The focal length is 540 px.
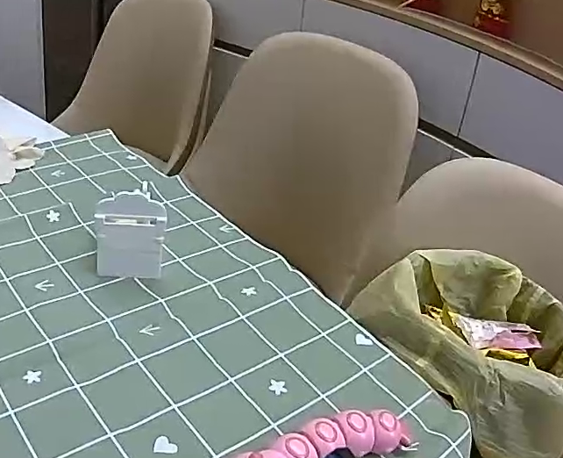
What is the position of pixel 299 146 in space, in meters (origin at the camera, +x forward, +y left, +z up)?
(1.044, -0.039, 0.159)

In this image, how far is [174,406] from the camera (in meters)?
0.34

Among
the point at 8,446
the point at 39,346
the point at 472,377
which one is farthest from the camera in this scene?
the point at 472,377

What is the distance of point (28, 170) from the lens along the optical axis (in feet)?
1.93

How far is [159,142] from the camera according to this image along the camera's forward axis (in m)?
1.41

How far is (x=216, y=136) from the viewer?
111.7 centimetres

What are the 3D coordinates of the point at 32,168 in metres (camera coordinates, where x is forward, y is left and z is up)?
(0.593, 0.292, 0.081)

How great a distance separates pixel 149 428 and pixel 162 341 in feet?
0.27

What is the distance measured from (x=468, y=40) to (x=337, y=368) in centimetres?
77.7

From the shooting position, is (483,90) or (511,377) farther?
(483,90)

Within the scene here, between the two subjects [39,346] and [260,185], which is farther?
[260,185]

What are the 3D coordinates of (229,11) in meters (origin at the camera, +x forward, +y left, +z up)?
(1.303, 0.103, 0.557)

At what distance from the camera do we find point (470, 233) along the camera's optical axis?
578mm

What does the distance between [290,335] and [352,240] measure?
1.930 feet

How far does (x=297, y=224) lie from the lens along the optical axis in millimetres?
1093

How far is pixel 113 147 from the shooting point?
67.5 cm

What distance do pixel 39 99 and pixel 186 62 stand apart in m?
1.13

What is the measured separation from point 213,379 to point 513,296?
1.206 ft

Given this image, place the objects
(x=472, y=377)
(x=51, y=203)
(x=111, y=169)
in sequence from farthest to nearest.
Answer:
(x=111, y=169) > (x=51, y=203) > (x=472, y=377)

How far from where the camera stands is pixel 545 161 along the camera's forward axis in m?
0.91

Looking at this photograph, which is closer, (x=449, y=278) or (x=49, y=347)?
(x=49, y=347)

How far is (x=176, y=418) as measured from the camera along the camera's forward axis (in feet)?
1.10

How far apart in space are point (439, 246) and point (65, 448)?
17.14 inches
